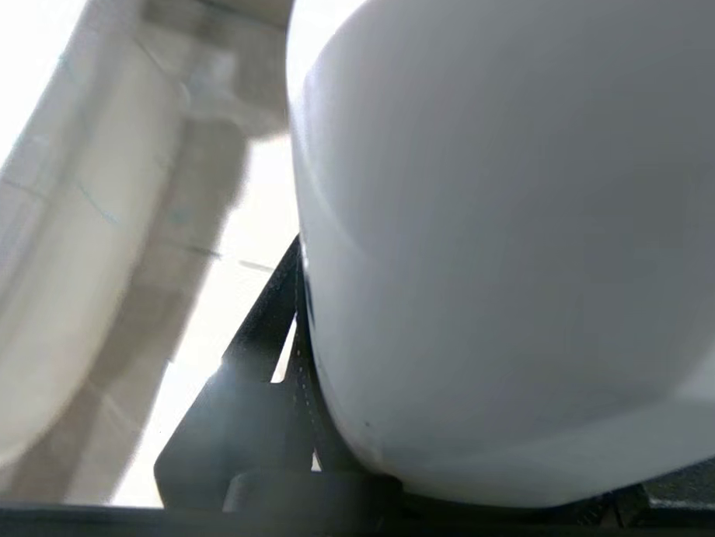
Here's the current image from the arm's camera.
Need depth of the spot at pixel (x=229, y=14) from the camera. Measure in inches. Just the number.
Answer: 30.1
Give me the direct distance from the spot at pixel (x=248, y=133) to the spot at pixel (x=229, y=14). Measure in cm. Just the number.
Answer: 20.6
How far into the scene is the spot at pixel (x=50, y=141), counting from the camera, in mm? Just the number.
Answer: 267
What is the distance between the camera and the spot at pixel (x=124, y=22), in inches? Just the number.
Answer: 11.8
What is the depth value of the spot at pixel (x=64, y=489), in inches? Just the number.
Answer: 22.2
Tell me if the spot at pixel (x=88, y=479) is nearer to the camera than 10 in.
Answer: no
